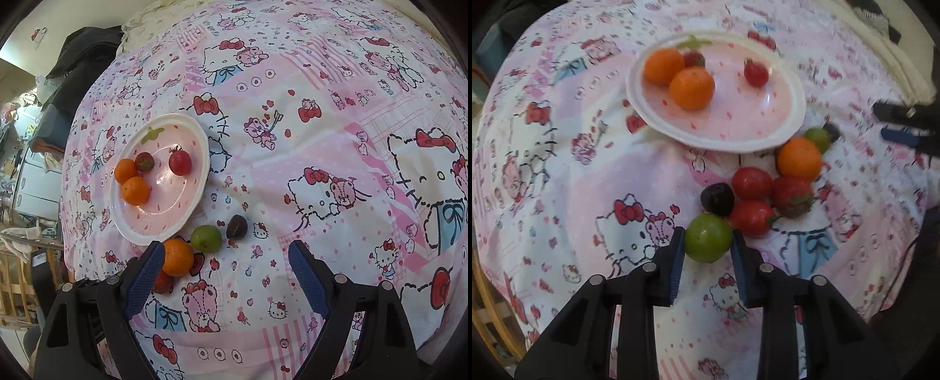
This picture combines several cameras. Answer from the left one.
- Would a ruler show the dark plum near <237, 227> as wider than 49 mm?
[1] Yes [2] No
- 2
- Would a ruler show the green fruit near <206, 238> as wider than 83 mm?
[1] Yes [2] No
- 2
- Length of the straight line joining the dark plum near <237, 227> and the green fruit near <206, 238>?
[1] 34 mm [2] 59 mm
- 1
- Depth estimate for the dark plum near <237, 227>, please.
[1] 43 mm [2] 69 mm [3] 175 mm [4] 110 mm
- 3
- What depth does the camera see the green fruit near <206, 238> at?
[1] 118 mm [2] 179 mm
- 2
